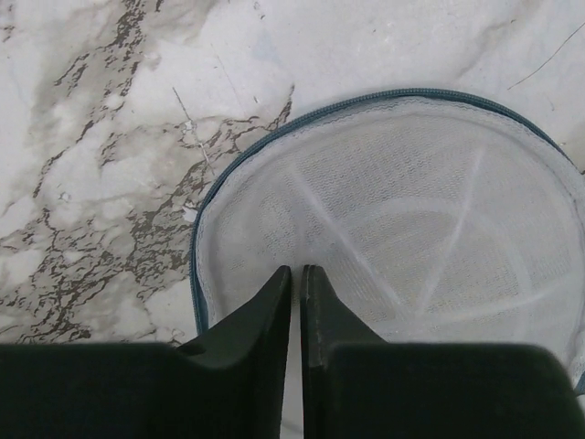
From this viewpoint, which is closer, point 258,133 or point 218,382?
point 218,382

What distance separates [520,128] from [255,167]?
0.096 metres

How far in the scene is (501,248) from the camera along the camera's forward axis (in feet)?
0.484

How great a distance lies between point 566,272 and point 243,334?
0.137 metres

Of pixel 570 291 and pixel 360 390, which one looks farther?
pixel 570 291

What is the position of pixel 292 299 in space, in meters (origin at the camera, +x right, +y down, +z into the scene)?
(0.000, 0.022, 0.107)

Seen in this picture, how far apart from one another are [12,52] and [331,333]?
0.136 metres

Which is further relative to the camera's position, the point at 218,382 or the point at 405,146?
the point at 405,146

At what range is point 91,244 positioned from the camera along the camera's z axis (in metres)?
0.152

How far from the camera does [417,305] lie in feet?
0.507

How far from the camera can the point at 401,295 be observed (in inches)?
6.06

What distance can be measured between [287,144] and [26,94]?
0.089 metres

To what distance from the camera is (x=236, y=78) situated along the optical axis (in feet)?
0.442

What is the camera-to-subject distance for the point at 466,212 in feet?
0.473

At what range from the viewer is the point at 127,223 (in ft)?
0.490

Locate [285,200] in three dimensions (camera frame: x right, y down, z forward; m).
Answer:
(-0.002, -0.007, 0.145)

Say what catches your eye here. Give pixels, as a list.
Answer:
- round mesh lid (401,210)

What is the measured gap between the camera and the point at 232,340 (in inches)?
3.09
